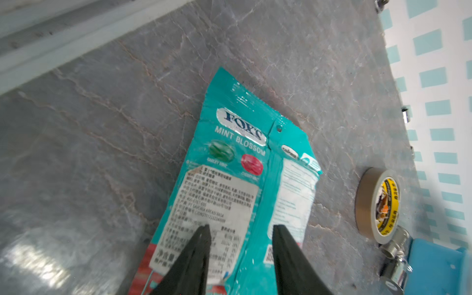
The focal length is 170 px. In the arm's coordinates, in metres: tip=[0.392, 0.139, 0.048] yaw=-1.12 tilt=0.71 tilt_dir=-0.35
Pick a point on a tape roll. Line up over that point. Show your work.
Tape roll: pixel (377, 197)
Going straight down, the gripper lands at: (231, 229)
Error right in the picture ≈ 0.253 m
Error up in the picture ≈ -0.025 m (measured in the arm's xy plane; from this camera angle, the point appears above the landing spot)
Picture right, in the arm's axes = (cos(yaw), sin(yaw)) = (cos(-1.12), sin(-1.12)) = (0.436, -0.900)
Picture up, in the arm's axes = (-sin(yaw), cos(yaw)) = (0.900, 0.436)
Move = error right * picture right + error up * picture up = 0.253 * (0.436, -0.900) + (-0.025) * (0.900, 0.436) = (0.088, -0.239) m
Target = tip + move = (0.392, 0.139) + (0.088, -0.239) = (0.480, -0.100) m
Distance to move = sqrt(0.088^2 + (-0.239)^2) = 0.255 m
Lined up before moving (within 0.02 m)? 0.255 >= 0.02, so no
